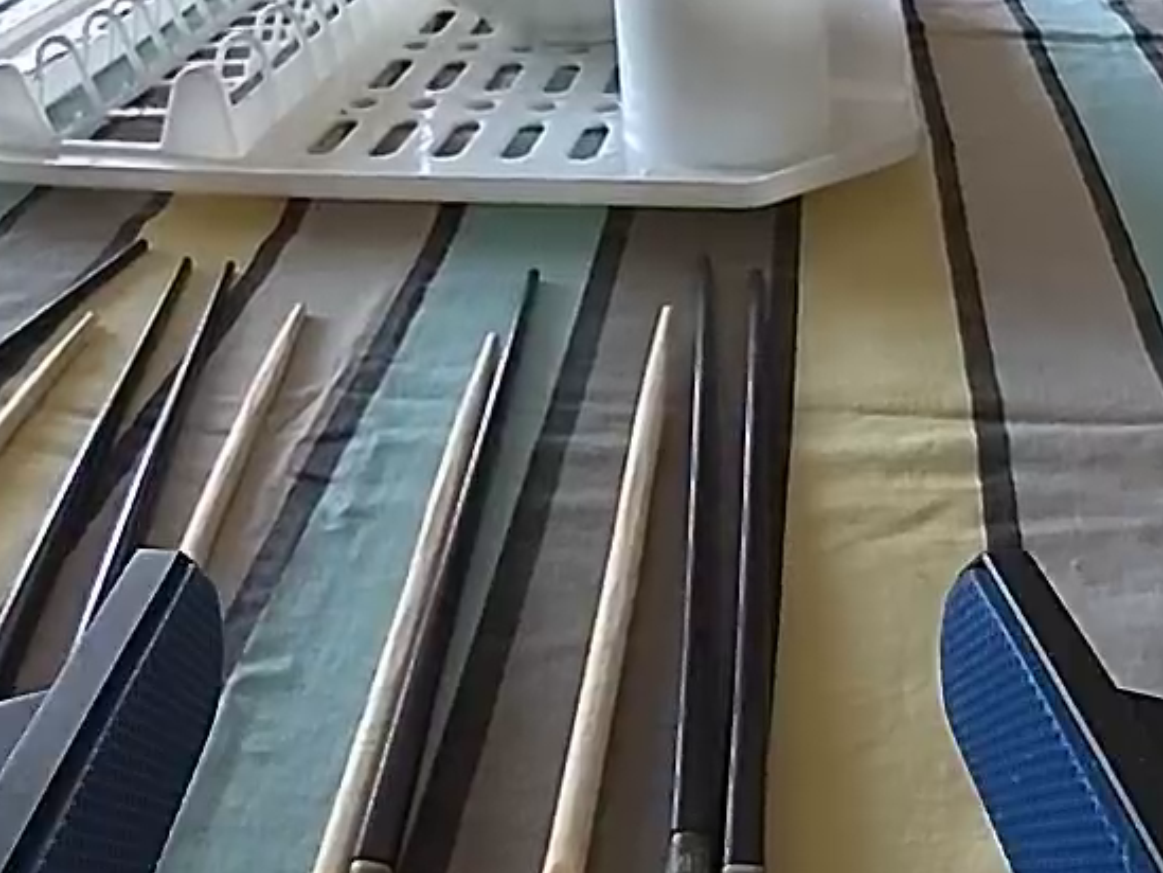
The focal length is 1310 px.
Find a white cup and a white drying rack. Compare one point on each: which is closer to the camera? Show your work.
White cup: pixel (714, 11), depth ~ 38.1 cm
White drying rack: pixel (386, 90), depth ~ 50.5 cm
Comparison: 38.1 < 50.5
Answer: white cup
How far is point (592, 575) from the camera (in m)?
0.265
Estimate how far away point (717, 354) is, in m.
0.336
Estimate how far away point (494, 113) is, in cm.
46.4
